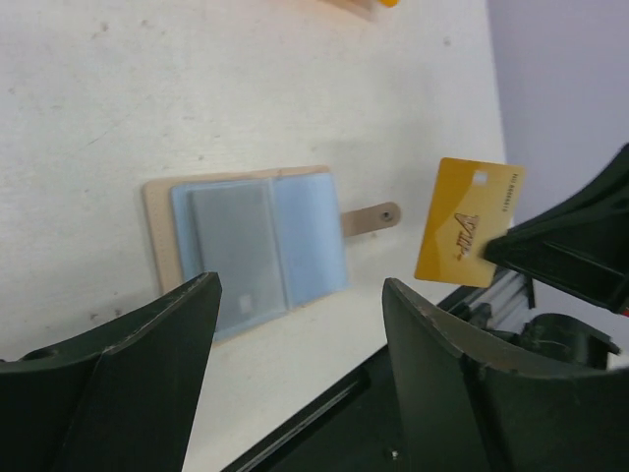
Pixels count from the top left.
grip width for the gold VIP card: 2 inches
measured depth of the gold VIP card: 10 inches
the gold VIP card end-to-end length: 3 inches
